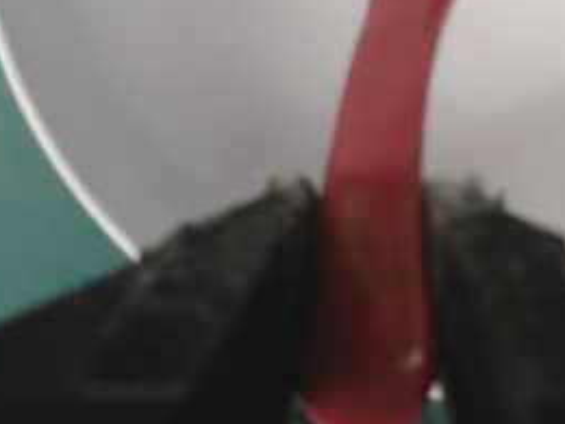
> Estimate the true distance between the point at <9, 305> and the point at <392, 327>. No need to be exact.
7in
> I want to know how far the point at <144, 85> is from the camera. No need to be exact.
9in
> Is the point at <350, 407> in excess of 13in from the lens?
no
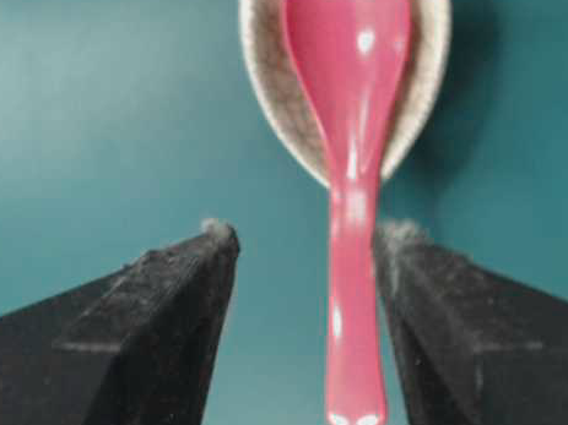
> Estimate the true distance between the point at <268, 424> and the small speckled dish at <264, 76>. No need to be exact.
5in
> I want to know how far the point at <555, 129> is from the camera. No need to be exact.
10in
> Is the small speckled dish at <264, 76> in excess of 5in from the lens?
yes
